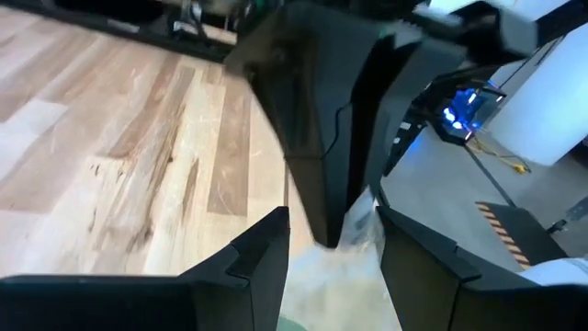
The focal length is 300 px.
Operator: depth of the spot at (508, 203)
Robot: 2045 millimeters
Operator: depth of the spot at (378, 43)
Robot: 108 millimeters
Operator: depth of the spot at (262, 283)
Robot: 66 millimeters
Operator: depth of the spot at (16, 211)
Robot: 250 millimeters
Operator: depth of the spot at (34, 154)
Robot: 296 millimeters
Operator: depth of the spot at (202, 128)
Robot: 412 millimeters
